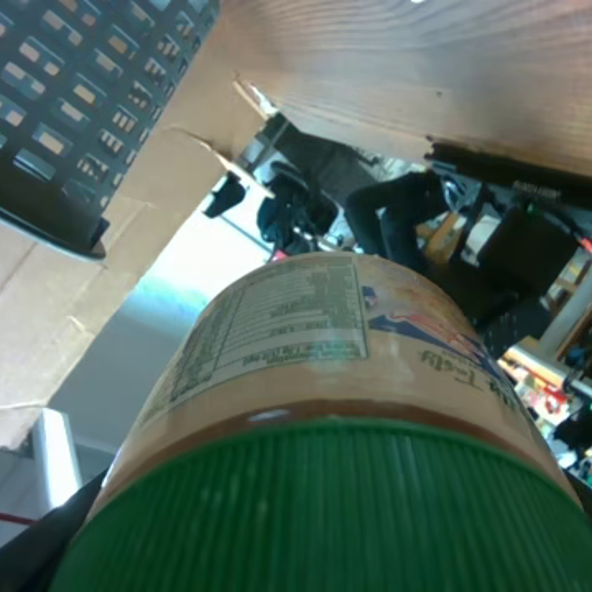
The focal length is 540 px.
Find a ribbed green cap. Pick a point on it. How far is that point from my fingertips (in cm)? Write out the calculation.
Where the fingertips would meet: pixel (352, 489), depth ≈ 9.5 cm
Ribbed green cap: pixel (323, 504), depth ≈ 5.5 cm
Forward = object depth - fingertip depth = 5.5 - 9.5 = -4.0 cm
Right of the fingertips ≈ -0.3 cm
Down from the fingertips ≈ -1.3 cm
Total distance = √(forward² + right² + down²) = √((-4.0)² + (-0.3)² + (-1.3)²) = 4.2 cm
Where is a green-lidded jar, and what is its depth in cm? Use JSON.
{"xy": [334, 466], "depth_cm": 5.8}
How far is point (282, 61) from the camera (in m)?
0.639
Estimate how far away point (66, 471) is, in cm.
358.2
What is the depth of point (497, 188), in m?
0.443
